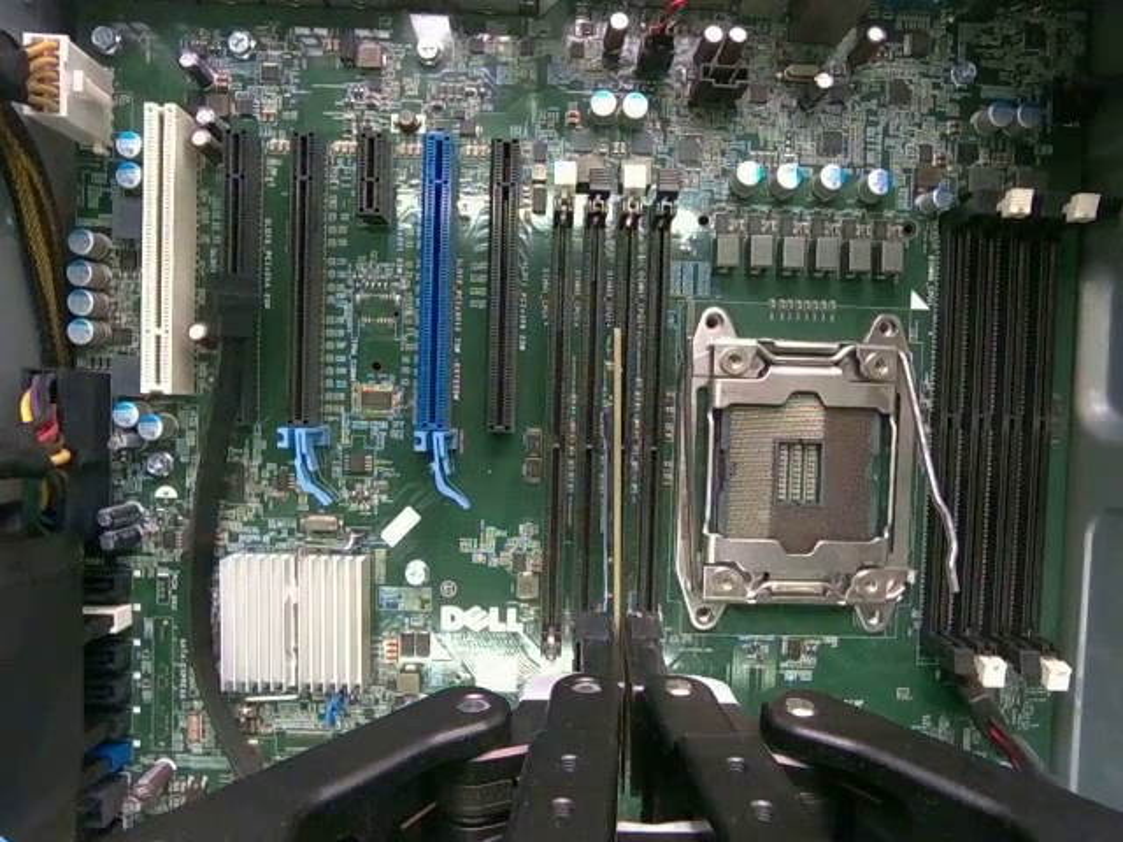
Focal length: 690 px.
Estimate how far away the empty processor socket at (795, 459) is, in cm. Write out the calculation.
True size: about 8.2 cm
Opposite edges: (792, 603), (799, 343)
Size in the image = sqrt((799 - 792)^2 + (603 - 343)^2) = 260 px
Depth = focal length * true size / size in the image = 690 * 8.2 / 260 = 21.8 cm
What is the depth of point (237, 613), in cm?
21.1
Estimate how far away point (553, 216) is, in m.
0.21
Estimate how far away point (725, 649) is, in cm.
22.4
